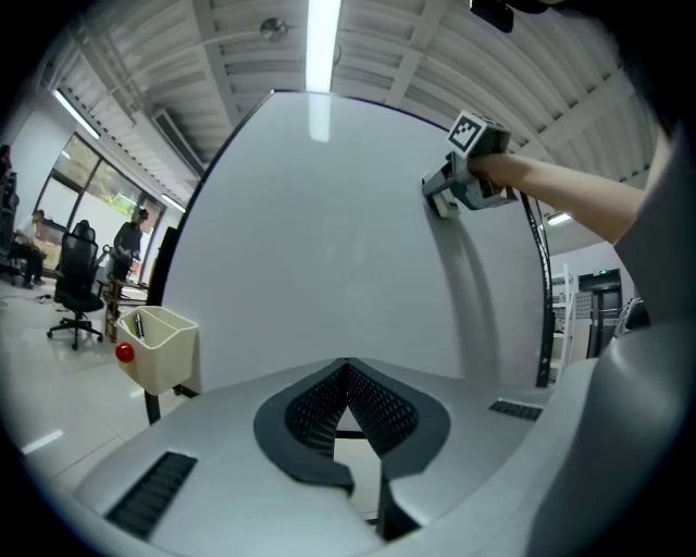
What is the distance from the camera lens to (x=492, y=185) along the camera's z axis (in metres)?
0.190

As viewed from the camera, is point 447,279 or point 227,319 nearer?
point 227,319

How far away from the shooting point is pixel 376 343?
27.0 centimetres

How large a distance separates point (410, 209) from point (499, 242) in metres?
0.299

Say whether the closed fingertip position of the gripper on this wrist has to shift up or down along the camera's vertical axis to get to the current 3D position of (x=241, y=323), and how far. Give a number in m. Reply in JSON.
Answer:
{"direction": "down", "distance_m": 0.026}

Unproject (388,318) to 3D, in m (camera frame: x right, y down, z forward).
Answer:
(0.070, 0.073, 0.280)

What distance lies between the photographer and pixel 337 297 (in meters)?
0.274

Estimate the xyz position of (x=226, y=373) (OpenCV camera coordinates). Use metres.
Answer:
(-0.216, 0.171, 0.225)

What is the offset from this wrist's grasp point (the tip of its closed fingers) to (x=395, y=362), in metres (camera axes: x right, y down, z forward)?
(0.075, 0.101, 0.159)

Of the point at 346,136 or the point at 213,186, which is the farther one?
the point at 346,136

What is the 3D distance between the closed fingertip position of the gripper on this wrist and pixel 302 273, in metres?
0.193

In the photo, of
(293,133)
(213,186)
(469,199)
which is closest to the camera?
(469,199)

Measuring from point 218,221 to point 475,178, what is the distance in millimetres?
471

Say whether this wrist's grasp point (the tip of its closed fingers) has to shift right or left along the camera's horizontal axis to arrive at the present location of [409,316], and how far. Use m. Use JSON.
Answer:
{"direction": "right", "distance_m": 0.103}

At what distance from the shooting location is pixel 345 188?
0.311 m

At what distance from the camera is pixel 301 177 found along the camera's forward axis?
0.995ft

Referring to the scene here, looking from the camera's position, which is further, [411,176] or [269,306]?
[411,176]

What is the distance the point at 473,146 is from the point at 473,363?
1.384ft

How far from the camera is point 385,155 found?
345 millimetres

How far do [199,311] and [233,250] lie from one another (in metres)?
0.130

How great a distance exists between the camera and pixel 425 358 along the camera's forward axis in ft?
0.911

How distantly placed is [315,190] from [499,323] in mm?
533

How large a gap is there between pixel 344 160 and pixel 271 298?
32.9cm

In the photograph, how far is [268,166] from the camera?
0.978 feet

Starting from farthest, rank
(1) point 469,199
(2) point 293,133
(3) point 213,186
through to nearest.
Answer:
(2) point 293,133
(3) point 213,186
(1) point 469,199

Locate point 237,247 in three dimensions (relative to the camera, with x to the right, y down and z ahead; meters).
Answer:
(-0.203, -0.054, 0.264)

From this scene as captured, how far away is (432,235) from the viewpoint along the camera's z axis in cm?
32.2
